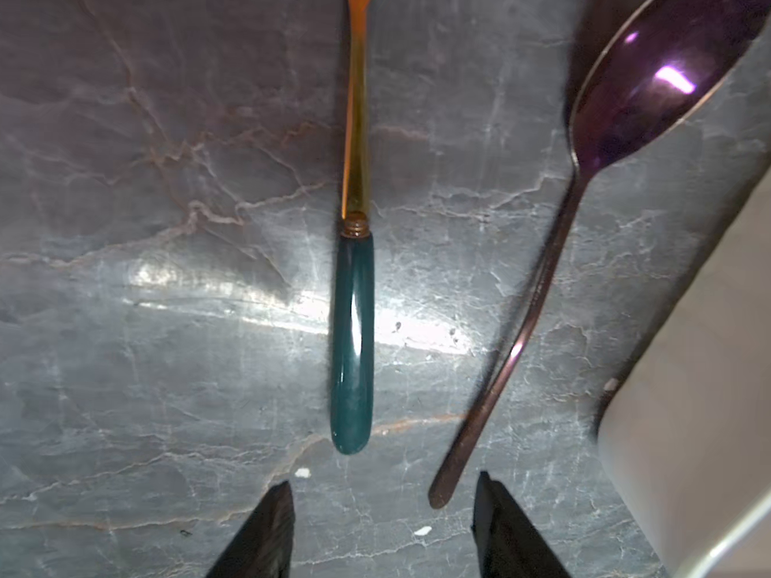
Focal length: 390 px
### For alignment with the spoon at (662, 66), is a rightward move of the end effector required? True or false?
true

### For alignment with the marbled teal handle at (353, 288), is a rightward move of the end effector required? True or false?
false

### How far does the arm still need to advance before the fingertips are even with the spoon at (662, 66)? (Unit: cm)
5.2 centimetres

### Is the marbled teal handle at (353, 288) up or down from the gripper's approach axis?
up

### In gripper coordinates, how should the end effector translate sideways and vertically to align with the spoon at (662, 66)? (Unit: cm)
right 7.2 centimetres, then up 8.9 centimetres

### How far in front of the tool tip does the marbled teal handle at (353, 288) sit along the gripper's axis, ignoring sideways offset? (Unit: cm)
4.4 centimetres

